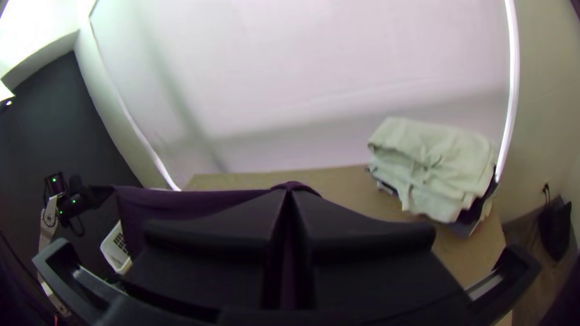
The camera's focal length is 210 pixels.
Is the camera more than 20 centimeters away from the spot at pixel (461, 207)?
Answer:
Yes
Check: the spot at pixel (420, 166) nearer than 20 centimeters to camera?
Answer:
No
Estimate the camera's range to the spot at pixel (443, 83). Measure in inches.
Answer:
Around 19.1 inches.
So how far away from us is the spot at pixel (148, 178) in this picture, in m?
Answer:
It's roughly 1.365 meters from the lens.
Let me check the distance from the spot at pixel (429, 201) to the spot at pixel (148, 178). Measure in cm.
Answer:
About 176.1 centimeters, straight-line.
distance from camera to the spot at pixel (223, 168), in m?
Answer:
The depth is 0.994 meters.
